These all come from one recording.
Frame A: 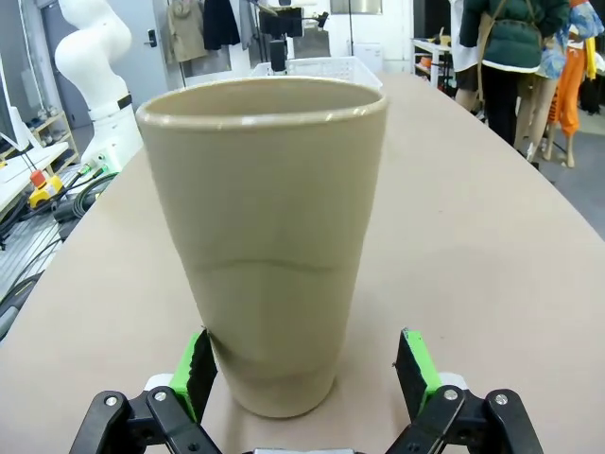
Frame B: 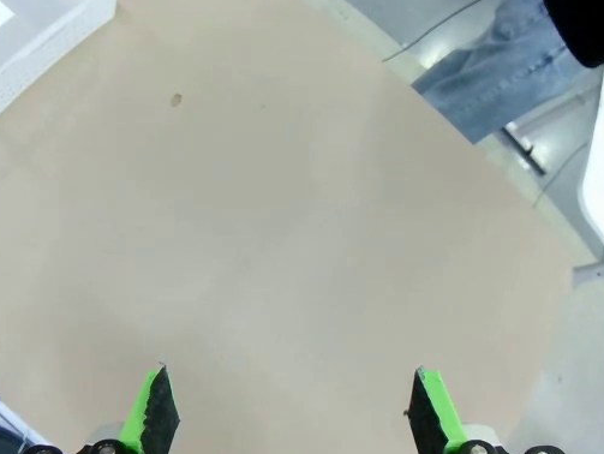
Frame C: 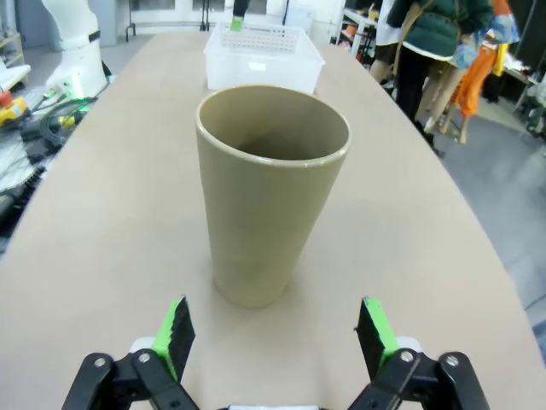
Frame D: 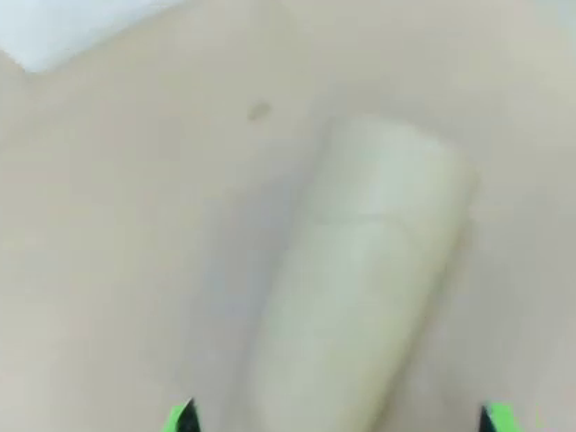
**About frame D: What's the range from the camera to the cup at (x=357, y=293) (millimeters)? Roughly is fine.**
Roughly 209 mm

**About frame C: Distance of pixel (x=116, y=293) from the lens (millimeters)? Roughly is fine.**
Roughly 240 mm

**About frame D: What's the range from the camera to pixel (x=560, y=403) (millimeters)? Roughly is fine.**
Roughly 239 mm

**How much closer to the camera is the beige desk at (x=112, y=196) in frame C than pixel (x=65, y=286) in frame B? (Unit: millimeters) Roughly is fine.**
55 mm

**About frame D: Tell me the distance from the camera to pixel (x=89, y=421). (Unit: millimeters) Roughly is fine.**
Roughly 276 mm

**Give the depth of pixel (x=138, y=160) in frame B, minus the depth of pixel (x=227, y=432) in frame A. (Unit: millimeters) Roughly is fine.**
251 mm

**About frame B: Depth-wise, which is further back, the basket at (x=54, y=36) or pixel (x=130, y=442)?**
The basket at (x=54, y=36)

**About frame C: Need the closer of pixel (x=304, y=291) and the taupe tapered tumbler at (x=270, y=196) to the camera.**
The taupe tapered tumbler at (x=270, y=196)

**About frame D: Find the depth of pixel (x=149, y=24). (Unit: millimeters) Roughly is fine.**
Roughly 375 mm

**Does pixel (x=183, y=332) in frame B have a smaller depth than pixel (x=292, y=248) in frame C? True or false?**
False

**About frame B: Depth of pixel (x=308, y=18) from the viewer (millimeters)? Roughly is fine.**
Roughly 531 mm

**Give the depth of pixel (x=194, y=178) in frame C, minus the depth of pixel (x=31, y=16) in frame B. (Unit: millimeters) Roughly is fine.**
-60 mm

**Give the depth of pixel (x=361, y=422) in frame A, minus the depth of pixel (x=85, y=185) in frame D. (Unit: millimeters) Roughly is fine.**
-162 mm

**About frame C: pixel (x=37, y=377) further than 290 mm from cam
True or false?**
False

